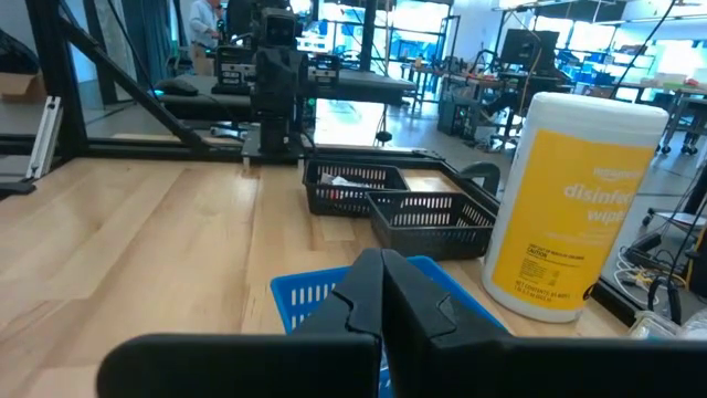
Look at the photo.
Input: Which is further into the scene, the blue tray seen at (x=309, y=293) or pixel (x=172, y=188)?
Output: Pixel (x=172, y=188)
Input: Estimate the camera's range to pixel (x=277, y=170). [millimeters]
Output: 690 millimeters
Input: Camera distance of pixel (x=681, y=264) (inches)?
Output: 88.7 inches
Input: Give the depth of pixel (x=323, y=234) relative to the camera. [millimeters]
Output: 480 millimeters
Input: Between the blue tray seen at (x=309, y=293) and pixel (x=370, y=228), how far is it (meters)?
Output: 0.222 meters
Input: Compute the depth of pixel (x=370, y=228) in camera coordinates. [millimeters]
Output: 510 millimeters
